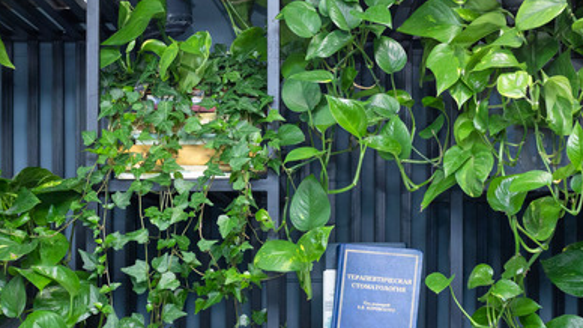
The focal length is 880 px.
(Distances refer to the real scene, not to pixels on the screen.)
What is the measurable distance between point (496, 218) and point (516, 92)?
0.71 meters

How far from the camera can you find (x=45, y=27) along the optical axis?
2.08 meters

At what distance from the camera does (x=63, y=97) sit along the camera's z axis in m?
2.23

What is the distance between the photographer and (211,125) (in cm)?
167

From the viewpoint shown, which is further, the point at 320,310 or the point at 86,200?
the point at 320,310

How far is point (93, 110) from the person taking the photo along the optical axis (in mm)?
1710

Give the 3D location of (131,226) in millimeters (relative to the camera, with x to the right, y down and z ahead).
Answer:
(-397, 154, 2191)

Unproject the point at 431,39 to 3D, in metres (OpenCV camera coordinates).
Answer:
(0.28, -0.25, 1.77)

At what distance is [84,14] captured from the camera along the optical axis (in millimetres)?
1988

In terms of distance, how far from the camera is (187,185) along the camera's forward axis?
1.64 m

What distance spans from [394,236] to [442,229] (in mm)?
121

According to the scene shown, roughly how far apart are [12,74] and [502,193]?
128cm

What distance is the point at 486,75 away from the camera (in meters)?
1.62

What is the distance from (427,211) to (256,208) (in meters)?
0.63

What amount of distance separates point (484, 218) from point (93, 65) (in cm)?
105

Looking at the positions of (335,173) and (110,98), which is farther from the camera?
(335,173)

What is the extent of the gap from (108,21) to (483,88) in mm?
915

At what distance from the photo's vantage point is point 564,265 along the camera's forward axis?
1756 mm

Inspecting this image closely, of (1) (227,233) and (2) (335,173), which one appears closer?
(1) (227,233)

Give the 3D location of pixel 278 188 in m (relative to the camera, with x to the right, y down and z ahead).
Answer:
(-0.02, 0.05, 1.72)

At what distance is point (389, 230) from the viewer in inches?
87.4
